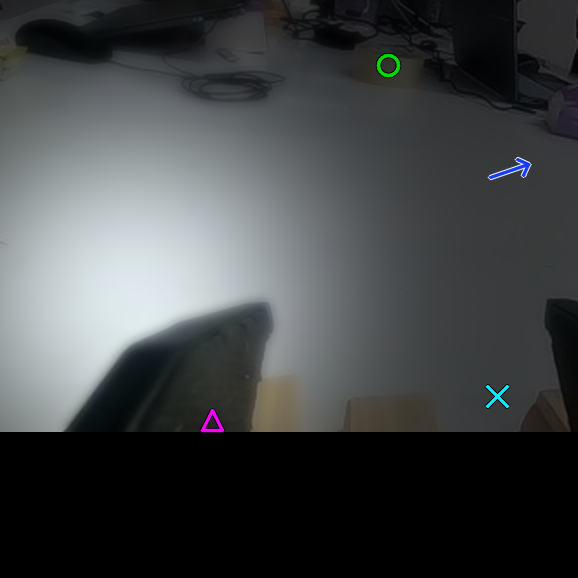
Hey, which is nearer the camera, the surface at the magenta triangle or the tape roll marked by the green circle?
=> the surface at the magenta triangle
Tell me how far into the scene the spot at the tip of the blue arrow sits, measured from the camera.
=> 559 mm
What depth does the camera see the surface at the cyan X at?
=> 222 mm
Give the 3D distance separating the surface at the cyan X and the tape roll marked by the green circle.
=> 673 mm
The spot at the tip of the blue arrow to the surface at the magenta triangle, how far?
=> 563 mm
